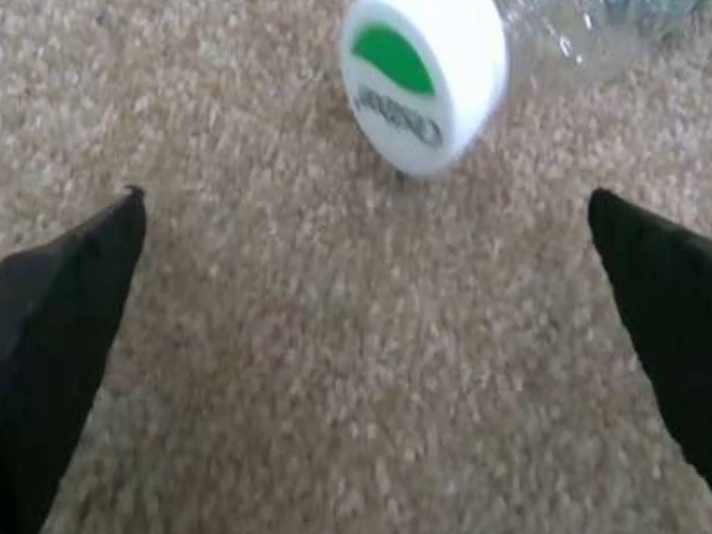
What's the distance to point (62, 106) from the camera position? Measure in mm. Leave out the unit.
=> 134
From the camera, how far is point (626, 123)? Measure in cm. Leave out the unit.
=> 15.8
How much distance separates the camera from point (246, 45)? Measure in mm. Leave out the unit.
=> 150
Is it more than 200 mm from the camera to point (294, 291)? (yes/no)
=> No
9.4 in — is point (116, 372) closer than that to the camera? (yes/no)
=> Yes
